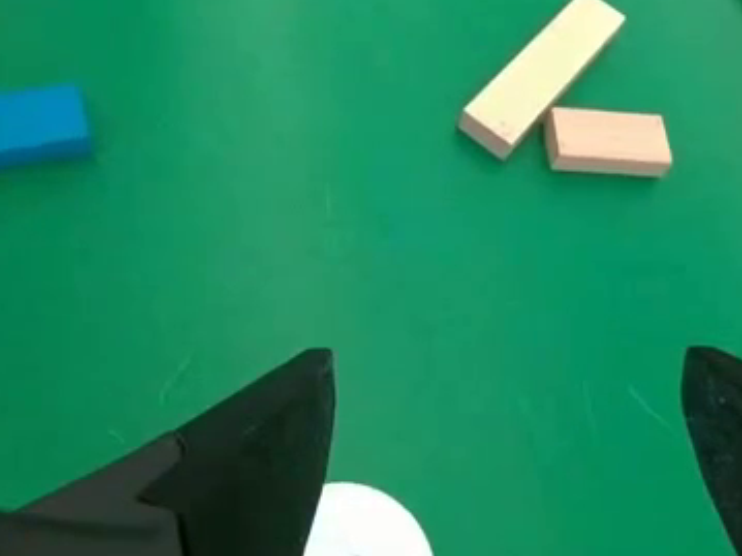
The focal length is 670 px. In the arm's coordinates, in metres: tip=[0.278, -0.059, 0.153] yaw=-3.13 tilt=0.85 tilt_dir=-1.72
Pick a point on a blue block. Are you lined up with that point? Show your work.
Blue block: pixel (7, 125)
Where the gripper would land if lowered straight down: (394, 502)
Gap right in the picture: about -0.165 m
Gap up in the picture: about 0.137 m
Picture right, in the arm's axes = (cos(yaw), sin(yaw)) = (cos(-3.13), sin(-3.13)) = (-1.000, -0.012)
Picture up, in the arm's axes = (-sin(yaw), cos(yaw)) = (0.012, -1.000)
Move = gap right * picture right + gap up * picture up = -0.165 * (-1.000, -0.012) + 0.137 * (0.012, -1.000) = (0.167, -0.135) m
Target = tip + move = (0.278, -0.059) + (0.167, -0.135) = (0.445, -0.194) m
Length of the move = sqrt(0.167^2 + (-0.135)^2) = 0.215 m
Lined up (within 0.02 m)? 0.215 >= 0.02, so no
